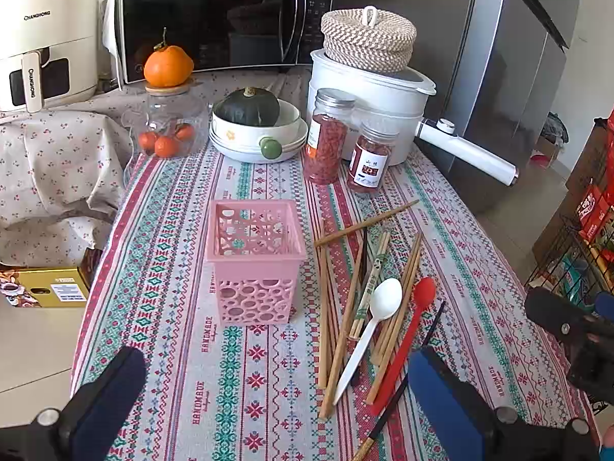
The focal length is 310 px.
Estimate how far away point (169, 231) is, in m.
0.385
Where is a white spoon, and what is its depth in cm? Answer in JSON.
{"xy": [386, 297], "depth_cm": 33.0}
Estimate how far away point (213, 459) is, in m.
0.212
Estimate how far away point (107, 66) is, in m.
0.538
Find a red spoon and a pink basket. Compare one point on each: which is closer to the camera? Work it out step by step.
Red spoon: at (423, 293), depth ≈ 34.5 cm
Pink basket: at (259, 282), depth ≈ 25.8 cm
Comparison: 25.8 < 34.5
Closer: pink basket
